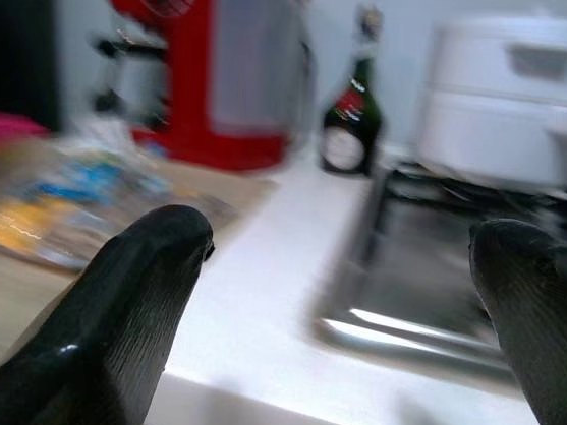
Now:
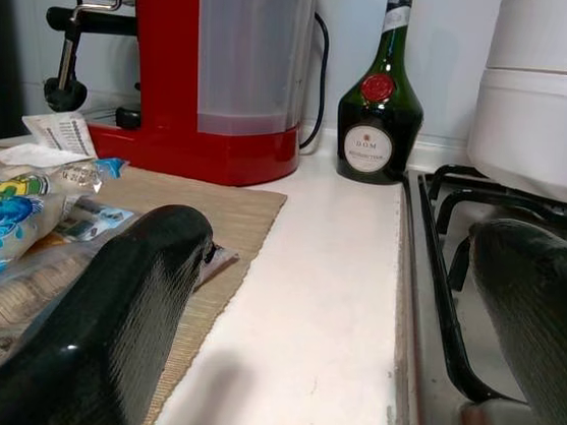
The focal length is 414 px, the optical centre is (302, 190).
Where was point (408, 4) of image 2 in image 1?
[376, 40]
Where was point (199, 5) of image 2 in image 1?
[215, 42]
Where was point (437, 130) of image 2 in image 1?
[399, 136]
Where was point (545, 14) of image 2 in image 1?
[457, 55]
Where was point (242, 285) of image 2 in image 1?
[245, 231]
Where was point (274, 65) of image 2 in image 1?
[270, 85]
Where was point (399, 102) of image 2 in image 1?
[368, 114]
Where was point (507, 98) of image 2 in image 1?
[435, 112]
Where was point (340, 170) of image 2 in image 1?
[321, 165]
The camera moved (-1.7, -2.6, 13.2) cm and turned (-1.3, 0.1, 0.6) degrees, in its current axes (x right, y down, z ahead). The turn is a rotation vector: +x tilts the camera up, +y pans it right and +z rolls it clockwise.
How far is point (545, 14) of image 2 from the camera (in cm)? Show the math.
Match in image 1: (457, 55)
Lens distortion: small
Without the rotation = (457, 55) rotated by (1.3, -0.1, -0.6) degrees = (456, 43)
Disparity in x = 456 − 545 = -89 px
Pixels from centre = 456 − 302 = 154 px
Depth = (focal length × move right − pixels from centre × move ahead) ÷ disparity = (414 × (-1.7) − 154 × 13.2) ÷ (-89) = (-703.8 − 2032.8) ÷ (-89) = -2736.6 ÷ (-89) = 30.7 cm
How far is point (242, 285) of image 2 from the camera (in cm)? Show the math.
Match in image 1: (245, 231)
Lens distortion: small
Without the rotation = (245, 231) rotated by (1.3, -0.1, -0.6) degrees = (245, 222)
Disparity in y = 222 − 285 = -63 px
Pixels from centre = 222 − 190 = 32 px
Depth = (focal length × move down − pixels from centre × move ahead) ÷ disparity = (414 × (-2.6) − 32 × 13.2) ÷ (-63) = (-1076.4 − 422.4) ÷ (-63) = -1498.8 ÷ (-63) = 23.8 cm
